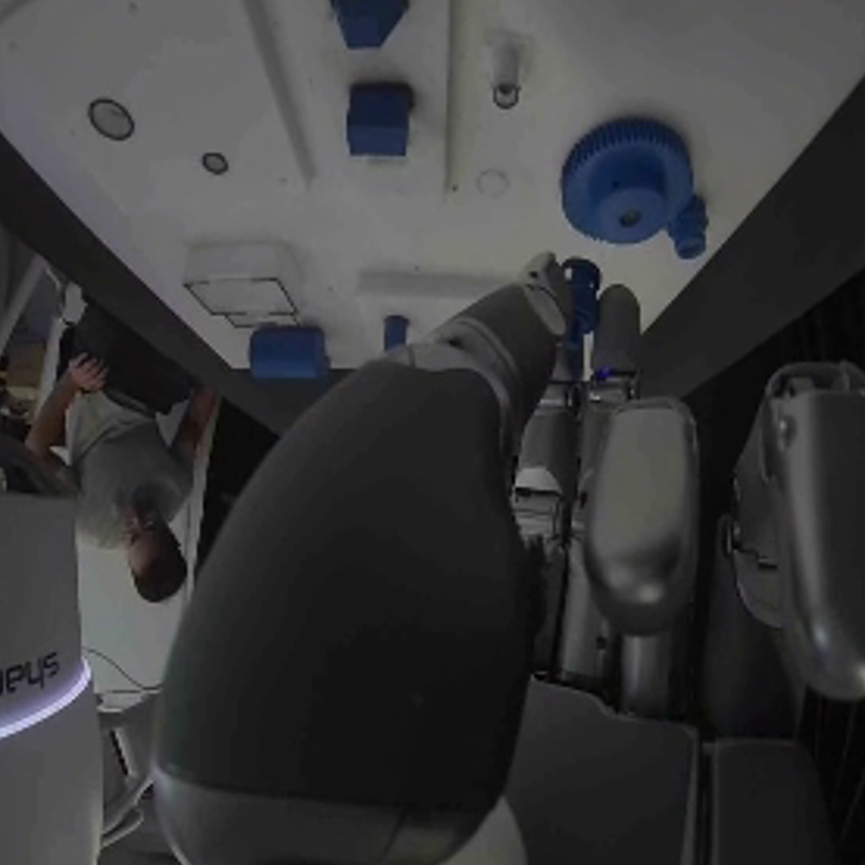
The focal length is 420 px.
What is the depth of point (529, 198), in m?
0.197
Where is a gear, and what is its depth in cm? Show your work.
Pixel: (626, 182)
Endpoints: (627, 120), (627, 242)
Apparent size = 242 - 120 = 122 px
True size ≈ 4.7 cm
Depth = focal length * true size / apparent size = 420 * 4.7 / 122 = 16.2 cm
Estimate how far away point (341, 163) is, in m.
0.164
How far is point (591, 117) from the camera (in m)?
0.151
